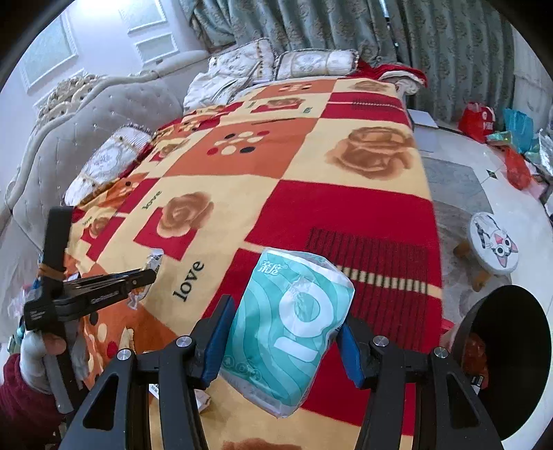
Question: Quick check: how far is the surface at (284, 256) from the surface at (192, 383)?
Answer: 2.9 inches

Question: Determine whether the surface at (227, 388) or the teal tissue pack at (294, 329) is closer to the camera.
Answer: the teal tissue pack at (294, 329)

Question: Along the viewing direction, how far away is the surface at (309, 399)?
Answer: 5.7 inches

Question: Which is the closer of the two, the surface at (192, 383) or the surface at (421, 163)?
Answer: the surface at (192, 383)

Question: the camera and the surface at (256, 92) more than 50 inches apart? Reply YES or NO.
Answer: NO

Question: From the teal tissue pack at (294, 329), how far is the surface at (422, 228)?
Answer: 8.5 inches

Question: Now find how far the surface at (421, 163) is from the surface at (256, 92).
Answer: 32.4 inches

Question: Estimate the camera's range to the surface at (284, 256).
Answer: 4.3 inches

